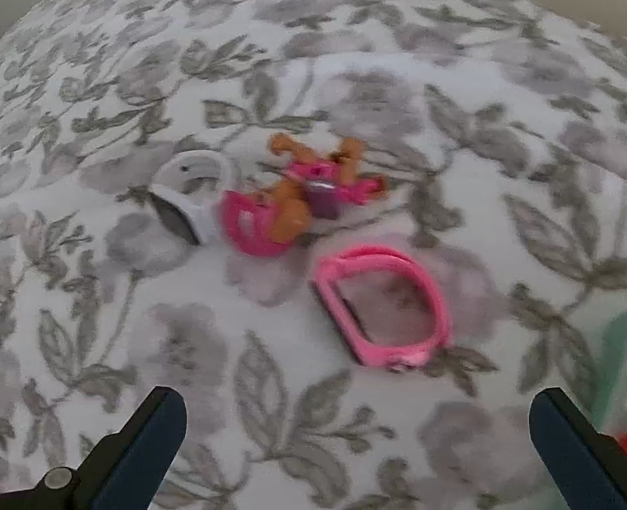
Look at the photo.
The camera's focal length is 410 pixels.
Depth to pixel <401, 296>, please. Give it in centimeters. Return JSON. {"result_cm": 19.3}
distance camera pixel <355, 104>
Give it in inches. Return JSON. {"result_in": 9.7}
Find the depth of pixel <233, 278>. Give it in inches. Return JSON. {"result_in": 8.4}
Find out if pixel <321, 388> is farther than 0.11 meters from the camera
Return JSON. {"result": true}
